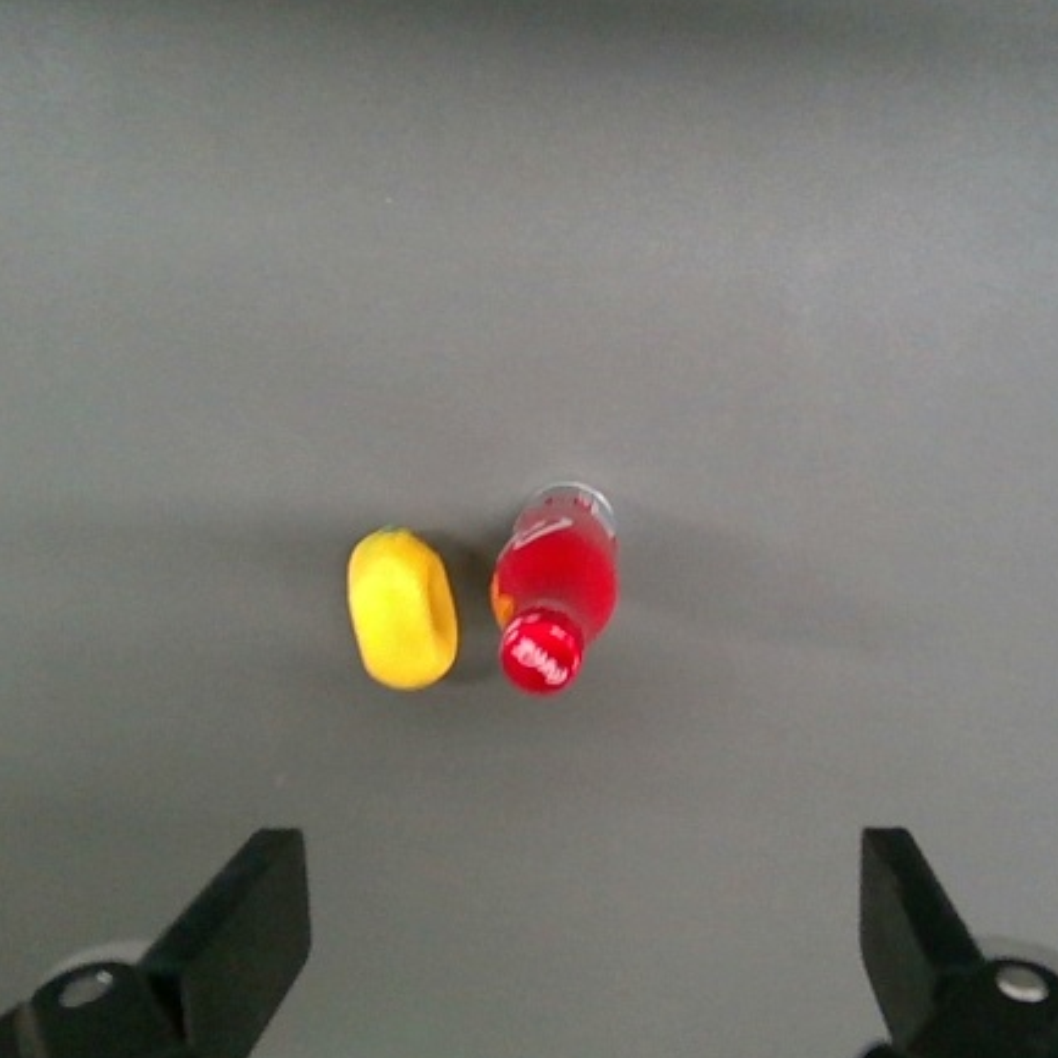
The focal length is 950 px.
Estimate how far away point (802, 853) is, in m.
0.535
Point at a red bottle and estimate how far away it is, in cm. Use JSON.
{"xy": [553, 585], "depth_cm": 34.6}
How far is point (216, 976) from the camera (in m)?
0.111
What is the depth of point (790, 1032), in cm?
56.3
